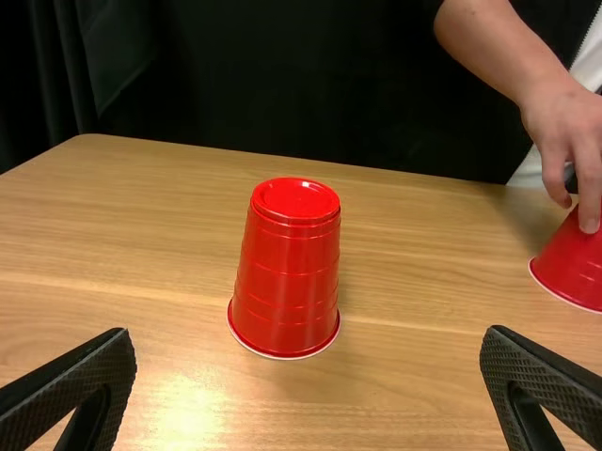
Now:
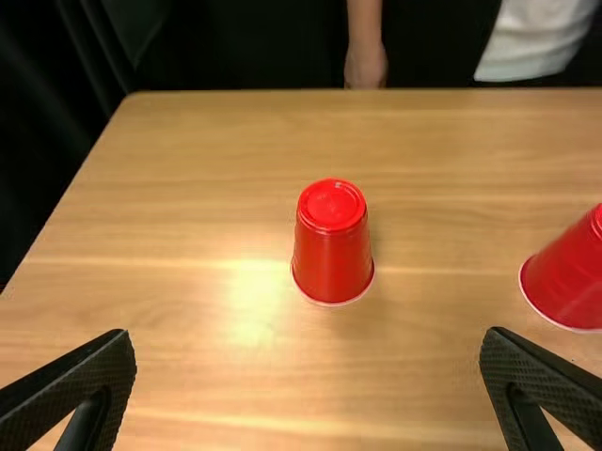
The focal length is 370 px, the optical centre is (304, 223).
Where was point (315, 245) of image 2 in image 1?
[270, 244]
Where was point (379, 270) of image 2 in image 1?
[347, 319]
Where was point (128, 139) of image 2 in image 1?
[68, 165]
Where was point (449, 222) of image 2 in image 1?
[429, 278]
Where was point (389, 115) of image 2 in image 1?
[360, 183]
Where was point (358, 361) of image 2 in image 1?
[314, 434]
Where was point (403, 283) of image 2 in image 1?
[379, 336]
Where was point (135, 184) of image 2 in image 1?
[58, 203]
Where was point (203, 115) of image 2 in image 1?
[162, 158]
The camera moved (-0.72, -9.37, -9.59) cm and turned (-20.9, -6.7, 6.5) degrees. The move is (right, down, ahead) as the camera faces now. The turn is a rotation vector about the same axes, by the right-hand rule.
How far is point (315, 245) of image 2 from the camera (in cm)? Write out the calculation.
Same point in image 1: (270, 244)
Lens distortion: small
Corrected for the turn = (270, 244) rotated by (20.9, 6.7, -6.5) degrees = (308, 107)
Shift in y = 107 - 245 = -138 px
Pixels from centre = 107 - 223 = -116 px
Depth = (focal length * move down - pixels from centre * move ahead) / shift = (370 * (-9.37) - (-116) * (-9.59)) / (-138) = (-3466.9 - 1112.44) / (-138) = -4579.34 / (-138) = 33.2 cm
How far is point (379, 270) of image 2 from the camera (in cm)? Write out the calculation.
Same point in image 1: (347, 319)
Lens distortion: small
Corrected for the turn = (347, 319) rotated by (20.9, 6.7, -6.5) degrees = (393, 175)
Shift in y = 175 - 270 = -95 px
Pixels from centre = 175 - 223 = -48 px
Depth = (focal length * move down - pixels from centre * move ahead) / shift = (370 * (-9.37) - (-48) * (-9.59)) / (-95) = (-3466.9 - 460.32) / (-95) = -3927.22 / (-95) = 41.3 cm
